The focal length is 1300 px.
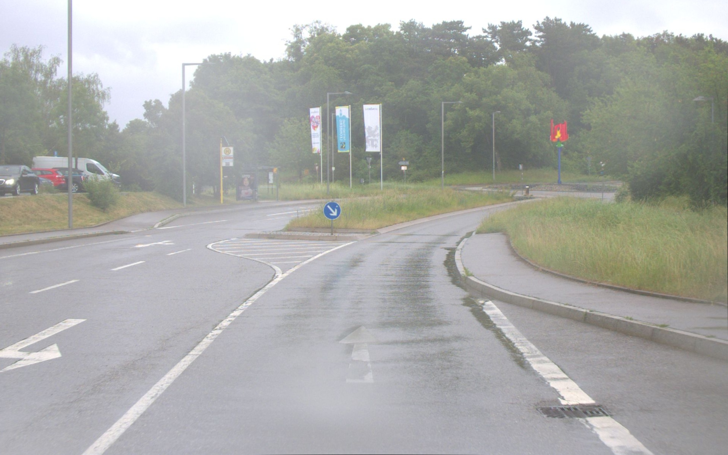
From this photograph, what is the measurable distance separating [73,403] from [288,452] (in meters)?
2.54

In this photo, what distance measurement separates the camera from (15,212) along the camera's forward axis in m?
43.7

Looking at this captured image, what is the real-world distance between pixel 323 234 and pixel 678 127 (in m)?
17.2

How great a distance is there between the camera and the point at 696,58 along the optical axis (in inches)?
1995

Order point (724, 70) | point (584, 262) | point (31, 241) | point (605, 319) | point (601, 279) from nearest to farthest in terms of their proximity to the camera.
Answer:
1. point (605, 319)
2. point (601, 279)
3. point (584, 262)
4. point (31, 241)
5. point (724, 70)

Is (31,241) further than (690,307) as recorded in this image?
Yes

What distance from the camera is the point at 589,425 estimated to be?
932 centimetres

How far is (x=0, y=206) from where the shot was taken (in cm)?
4333

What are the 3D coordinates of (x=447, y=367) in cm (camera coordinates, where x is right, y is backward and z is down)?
(79, -1199, 132)

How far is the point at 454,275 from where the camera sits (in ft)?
84.0

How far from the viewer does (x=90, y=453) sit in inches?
306

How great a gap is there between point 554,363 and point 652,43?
42.3 m

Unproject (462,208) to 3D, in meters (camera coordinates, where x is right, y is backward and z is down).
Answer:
(5.98, -76.77, -0.86)

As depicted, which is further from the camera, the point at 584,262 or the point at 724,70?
the point at 724,70

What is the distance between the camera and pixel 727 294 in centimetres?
1640

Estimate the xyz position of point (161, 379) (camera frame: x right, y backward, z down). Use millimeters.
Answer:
(-1698, -11028, 1322)

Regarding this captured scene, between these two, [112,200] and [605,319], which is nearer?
[605,319]

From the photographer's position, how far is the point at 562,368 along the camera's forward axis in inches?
470

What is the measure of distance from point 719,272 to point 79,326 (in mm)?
8255

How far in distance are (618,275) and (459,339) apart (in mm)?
7093

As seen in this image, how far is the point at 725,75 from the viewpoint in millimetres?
49250

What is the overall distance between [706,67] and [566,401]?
4275 centimetres

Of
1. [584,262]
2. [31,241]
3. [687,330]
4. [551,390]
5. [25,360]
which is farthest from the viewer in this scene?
[31,241]
